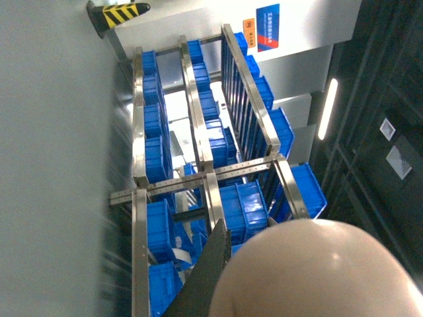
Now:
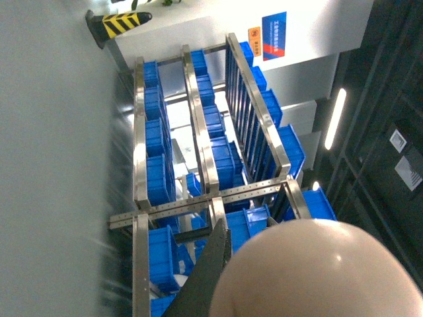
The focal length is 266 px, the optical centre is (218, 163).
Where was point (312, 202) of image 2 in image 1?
[300, 176]
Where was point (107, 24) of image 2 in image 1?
[107, 14]
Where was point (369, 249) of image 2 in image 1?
on the gripper
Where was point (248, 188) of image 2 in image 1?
[240, 166]
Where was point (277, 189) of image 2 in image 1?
[268, 166]
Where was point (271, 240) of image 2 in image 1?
on the gripper
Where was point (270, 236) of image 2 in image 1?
on the gripper
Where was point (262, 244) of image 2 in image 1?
on the gripper
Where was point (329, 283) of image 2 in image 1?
on the gripper
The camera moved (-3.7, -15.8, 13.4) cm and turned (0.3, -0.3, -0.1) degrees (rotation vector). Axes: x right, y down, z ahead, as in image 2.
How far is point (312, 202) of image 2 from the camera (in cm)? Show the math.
Same point in image 1: (300, 176)
Lens distortion: small
Without the rotation = (300, 176) rotated by (-0.3, 0.3, 0.1) degrees = (302, 178)
Parallax in y = 178 − 202 = -24 px
Pixels from centre = 178 − 163 = 15 px
Depth = (focal length × move down − pixels from centre × move ahead) / parallax = (266 × (-15.8) − 15 × 13.4) / (-24) = (-4202.8 − 201) / (-24) = -4403.8 / (-24) = 183.5 cm
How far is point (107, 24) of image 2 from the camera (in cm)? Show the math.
Same point in image 1: (107, 14)
Lens distortion: small
Without the rotation = (107, 14) rotated by (-0.3, 0.3, 0.1) degrees = (109, 16)
Parallax in y = 16 − 24 = -8 px, too small to triangulate
Depth by eye ≈ 277.1 cm
